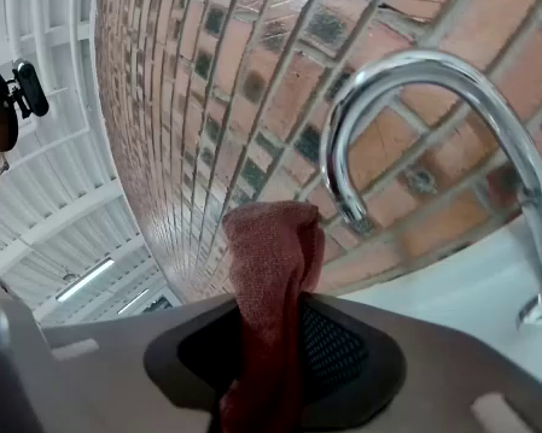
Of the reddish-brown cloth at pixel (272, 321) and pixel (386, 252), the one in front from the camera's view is the reddish-brown cloth at pixel (272, 321).
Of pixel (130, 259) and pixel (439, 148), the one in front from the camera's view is pixel (439, 148).
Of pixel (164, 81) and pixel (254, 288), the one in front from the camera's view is pixel (254, 288).
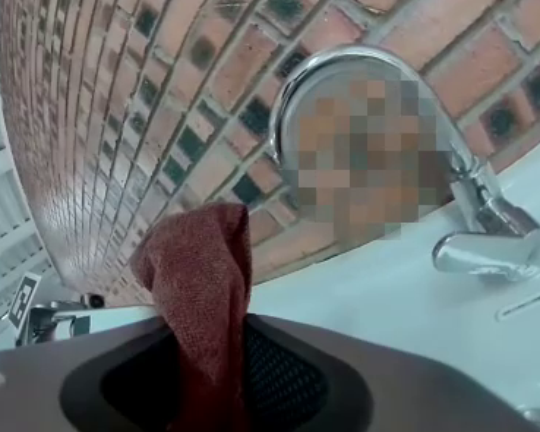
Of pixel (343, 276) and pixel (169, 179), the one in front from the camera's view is pixel (343, 276).
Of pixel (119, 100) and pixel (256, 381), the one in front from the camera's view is pixel (256, 381).
